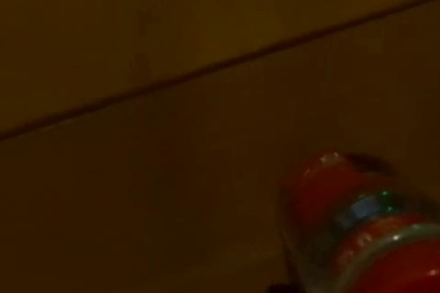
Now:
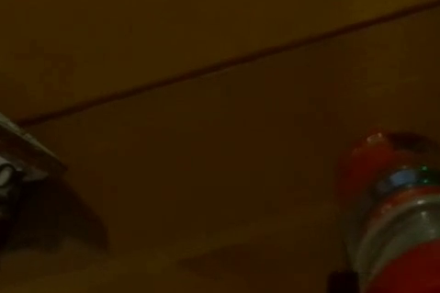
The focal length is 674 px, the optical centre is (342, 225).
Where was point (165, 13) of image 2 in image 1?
out of view
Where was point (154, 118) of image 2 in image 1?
out of view
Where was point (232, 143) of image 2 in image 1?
[78, 207]
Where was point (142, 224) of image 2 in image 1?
out of view
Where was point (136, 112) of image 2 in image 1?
out of view
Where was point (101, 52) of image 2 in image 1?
out of view
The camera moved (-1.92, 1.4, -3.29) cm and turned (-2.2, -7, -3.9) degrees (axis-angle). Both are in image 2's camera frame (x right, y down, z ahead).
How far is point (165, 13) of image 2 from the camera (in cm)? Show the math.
Same point in image 1: out of view, so can't triangulate
Estimated depth ≈ 28.2 cm
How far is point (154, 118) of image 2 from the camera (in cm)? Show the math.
Same point in image 1: out of view, so can't triangulate
Estimated depth ≈ 29.8 cm
